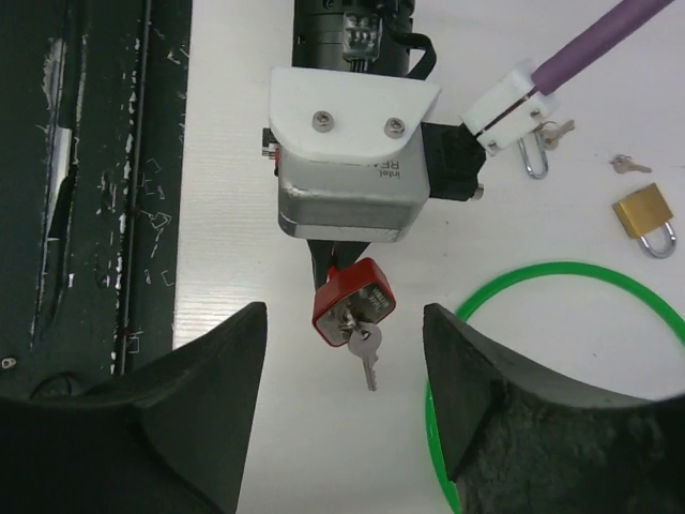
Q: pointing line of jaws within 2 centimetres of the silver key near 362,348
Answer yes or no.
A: no
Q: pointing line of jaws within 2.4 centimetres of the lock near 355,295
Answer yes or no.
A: yes
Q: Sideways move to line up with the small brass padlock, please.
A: right by 29.1 centimetres
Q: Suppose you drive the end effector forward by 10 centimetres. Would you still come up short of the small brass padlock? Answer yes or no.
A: yes
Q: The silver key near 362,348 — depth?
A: 17.7 centimetres
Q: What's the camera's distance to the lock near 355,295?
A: 17.1 centimetres
